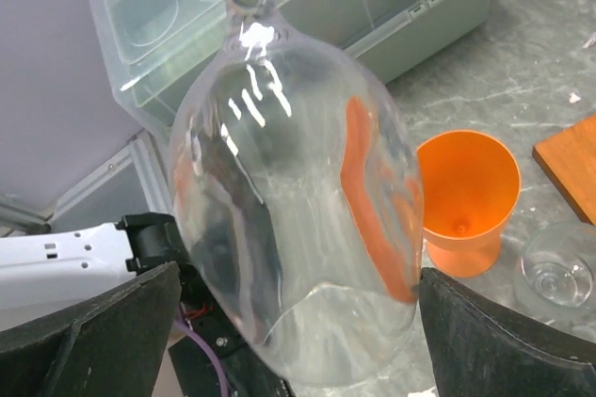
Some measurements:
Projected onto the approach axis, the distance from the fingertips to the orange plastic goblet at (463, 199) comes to 0.173 m.
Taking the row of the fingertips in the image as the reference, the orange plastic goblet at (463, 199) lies above it.
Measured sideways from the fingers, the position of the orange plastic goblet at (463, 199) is 0.142 m right.
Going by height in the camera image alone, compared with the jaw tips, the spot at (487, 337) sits lower.
